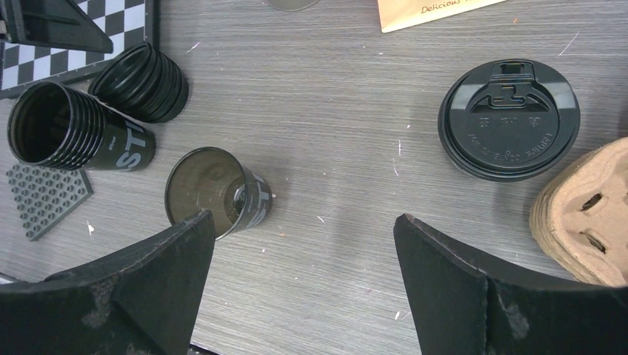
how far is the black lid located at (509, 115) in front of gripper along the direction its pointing 9.5 cm
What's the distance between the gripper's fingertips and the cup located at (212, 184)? 22.4 cm
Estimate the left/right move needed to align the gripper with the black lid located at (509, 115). 14.2 cm right
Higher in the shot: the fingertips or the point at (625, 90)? the point at (625, 90)
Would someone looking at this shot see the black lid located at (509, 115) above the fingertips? yes
